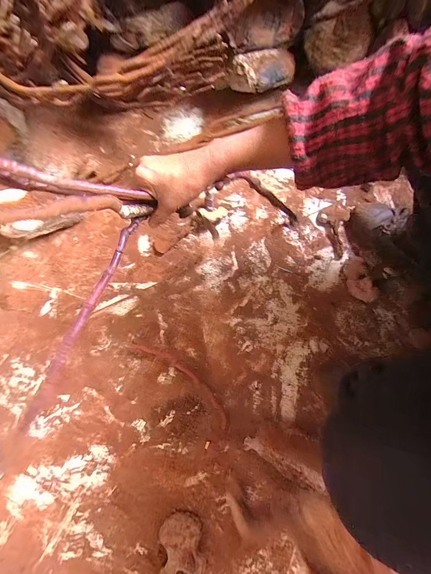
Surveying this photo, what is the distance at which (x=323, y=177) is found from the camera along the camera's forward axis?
0.925 ft

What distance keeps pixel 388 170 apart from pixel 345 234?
1.031 feet

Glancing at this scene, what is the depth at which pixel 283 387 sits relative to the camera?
19.85 inches

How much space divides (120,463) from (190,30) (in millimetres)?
732

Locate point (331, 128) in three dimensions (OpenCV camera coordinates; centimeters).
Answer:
(11.1, -15.1, 24.0)

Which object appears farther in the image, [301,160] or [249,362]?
[249,362]

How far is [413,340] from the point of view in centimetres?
51.1

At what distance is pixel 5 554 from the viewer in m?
0.464

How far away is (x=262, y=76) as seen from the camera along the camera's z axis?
0.561 metres

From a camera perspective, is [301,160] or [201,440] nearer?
[301,160]

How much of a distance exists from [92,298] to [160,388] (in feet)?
0.964

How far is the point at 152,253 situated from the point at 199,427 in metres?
0.376

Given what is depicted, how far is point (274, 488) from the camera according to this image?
468 mm

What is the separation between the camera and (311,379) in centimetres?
50.5

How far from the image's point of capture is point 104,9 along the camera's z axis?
482 millimetres

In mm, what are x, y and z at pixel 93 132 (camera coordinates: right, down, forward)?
(-312, -395, 643)

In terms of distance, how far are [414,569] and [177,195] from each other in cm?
35.0

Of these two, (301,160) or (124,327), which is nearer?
(301,160)

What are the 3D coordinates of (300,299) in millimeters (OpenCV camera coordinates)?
(182, 28, 539)

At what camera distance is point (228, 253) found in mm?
565

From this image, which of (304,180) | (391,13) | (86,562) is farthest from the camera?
(391,13)

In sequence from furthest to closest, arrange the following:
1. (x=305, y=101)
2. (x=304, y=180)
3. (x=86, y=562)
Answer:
(x=86, y=562)
(x=304, y=180)
(x=305, y=101)

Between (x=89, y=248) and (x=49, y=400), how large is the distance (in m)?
0.329
